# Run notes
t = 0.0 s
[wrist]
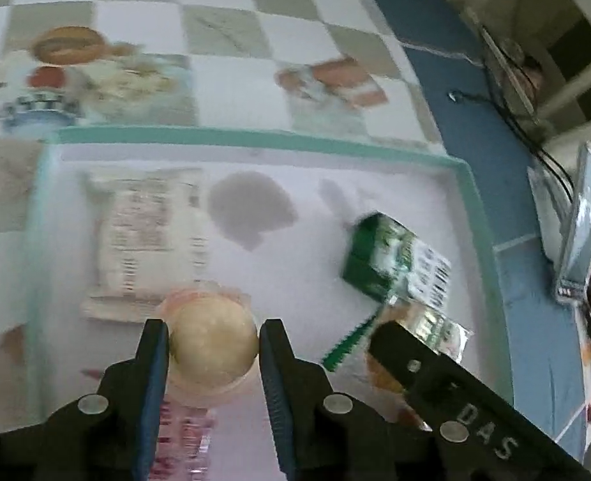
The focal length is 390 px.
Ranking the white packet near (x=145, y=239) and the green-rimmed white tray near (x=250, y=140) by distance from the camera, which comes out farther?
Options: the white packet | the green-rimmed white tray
the green-rimmed white tray

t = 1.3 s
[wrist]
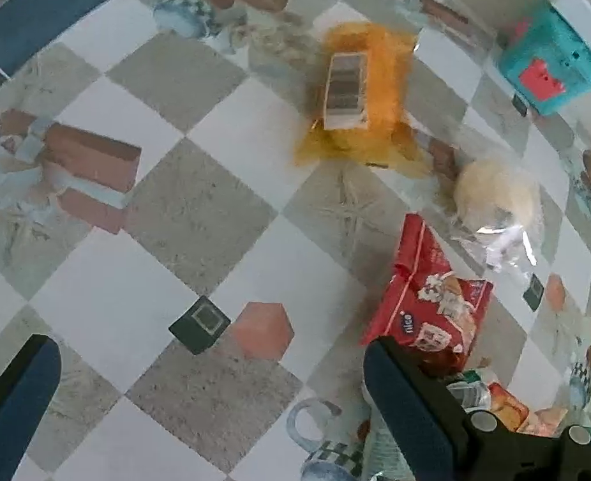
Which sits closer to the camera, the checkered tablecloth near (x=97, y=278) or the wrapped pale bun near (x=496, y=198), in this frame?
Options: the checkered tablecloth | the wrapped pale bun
the checkered tablecloth

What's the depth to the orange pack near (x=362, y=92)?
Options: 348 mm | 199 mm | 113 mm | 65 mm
199 mm

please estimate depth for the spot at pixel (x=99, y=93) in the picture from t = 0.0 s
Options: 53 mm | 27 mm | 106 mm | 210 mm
210 mm

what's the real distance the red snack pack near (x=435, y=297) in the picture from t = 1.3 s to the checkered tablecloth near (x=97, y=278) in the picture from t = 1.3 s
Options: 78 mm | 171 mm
171 mm

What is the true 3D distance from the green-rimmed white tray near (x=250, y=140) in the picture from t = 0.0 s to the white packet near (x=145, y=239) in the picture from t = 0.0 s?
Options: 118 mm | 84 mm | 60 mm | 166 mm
84 mm

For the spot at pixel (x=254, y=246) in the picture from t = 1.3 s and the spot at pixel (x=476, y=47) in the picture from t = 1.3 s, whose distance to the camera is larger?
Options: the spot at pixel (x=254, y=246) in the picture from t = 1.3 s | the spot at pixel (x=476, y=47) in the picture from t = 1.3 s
the spot at pixel (x=476, y=47) in the picture from t = 1.3 s

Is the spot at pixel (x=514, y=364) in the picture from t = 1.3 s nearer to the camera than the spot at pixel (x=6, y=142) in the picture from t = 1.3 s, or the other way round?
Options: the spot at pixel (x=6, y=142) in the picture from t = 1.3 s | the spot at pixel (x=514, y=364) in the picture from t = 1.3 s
the spot at pixel (x=6, y=142) in the picture from t = 1.3 s

